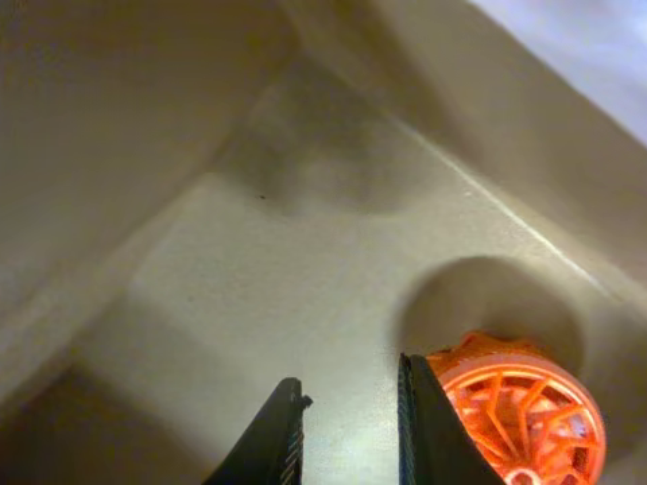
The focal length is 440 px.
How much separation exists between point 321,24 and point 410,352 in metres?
0.105

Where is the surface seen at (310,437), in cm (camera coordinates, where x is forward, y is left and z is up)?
(14.9, 0.4, -6.6)

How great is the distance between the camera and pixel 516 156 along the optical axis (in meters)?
0.129

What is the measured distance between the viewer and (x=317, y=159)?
0.445 ft

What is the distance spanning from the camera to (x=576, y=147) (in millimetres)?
127

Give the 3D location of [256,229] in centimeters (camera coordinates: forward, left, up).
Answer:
(14.0, 2.1, 0.4)

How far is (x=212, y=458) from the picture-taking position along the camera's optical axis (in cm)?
15.4

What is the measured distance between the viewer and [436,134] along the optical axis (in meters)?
0.131

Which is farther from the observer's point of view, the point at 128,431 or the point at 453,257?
the point at 128,431

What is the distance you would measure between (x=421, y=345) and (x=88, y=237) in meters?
0.115

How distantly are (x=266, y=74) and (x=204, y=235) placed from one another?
0.177 ft

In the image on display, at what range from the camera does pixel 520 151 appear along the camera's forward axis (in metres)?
0.129

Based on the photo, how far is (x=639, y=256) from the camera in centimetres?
13.0

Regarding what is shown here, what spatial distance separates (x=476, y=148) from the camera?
0.130 meters

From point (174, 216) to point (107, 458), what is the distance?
0.307 feet

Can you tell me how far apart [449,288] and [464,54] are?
7.0 centimetres

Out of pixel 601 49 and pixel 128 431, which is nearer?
pixel 601 49

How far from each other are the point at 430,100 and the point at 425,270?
0.052 meters

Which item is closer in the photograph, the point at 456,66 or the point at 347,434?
the point at 456,66

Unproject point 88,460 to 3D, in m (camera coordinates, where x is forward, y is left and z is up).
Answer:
(0.159, 0.086, -0.079)

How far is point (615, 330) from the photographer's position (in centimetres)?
13.4
